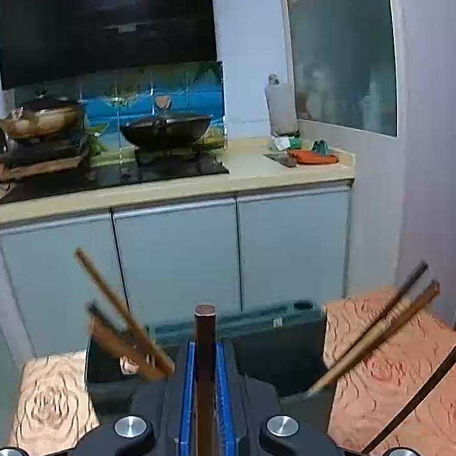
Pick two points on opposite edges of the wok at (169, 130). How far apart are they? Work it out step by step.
Physical span: about 28.9 cm
Edges: (123, 135), (208, 127)
Span in the image = sqrt((208 - 123)^2 + (135 - 127)^2) = 85 px
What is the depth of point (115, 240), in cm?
114.4
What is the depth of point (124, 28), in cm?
128.3
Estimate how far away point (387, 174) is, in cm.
97.6
